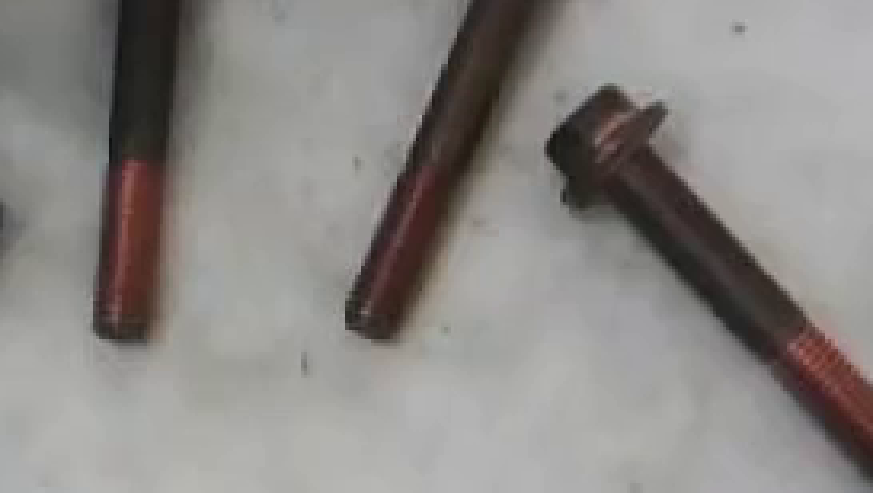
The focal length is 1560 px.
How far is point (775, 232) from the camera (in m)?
0.246
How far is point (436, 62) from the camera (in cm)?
25.2
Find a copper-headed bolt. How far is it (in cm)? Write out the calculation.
Location: (602, 148)
Endpoints: (579, 107), (866, 475)
Span in pixels = sqrt((866 - 579)^2 + (475 - 107)^2) = 467 px
Real span: about 7.1 cm
Depth = focal length * real span / span in pixels = 1560 * 7.1 / 467 = 23.7 cm
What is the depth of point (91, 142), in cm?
25.4
